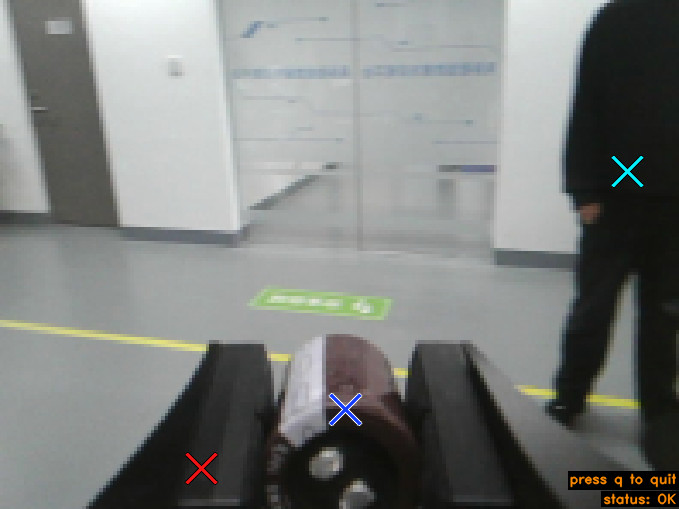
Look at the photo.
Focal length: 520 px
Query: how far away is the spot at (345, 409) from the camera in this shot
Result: About 8.9 centimeters.
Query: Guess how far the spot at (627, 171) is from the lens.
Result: It's roughly 195.8 centimeters from the lens.
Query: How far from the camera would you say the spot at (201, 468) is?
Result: Roughly 7.5 centimeters from the viewpoint.
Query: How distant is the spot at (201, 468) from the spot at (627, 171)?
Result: Looks like 219.2 centimeters.
